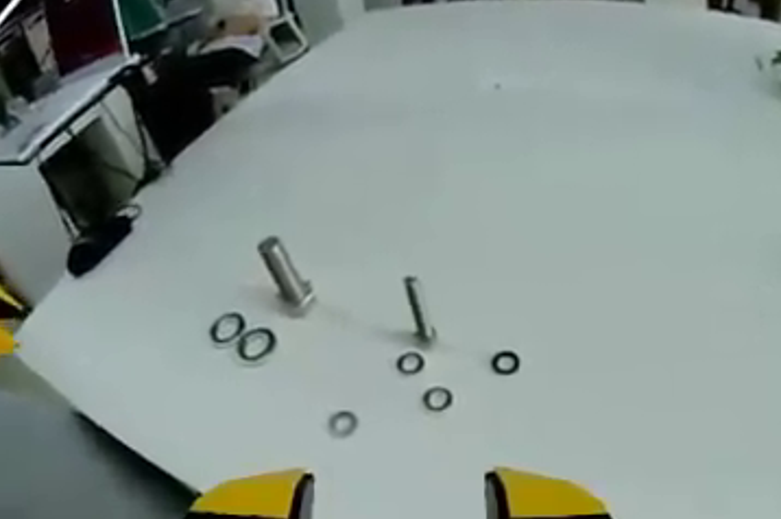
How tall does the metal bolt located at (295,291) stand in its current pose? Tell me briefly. The metal bolt located at (295,291) stands 6.5 centimetres high.
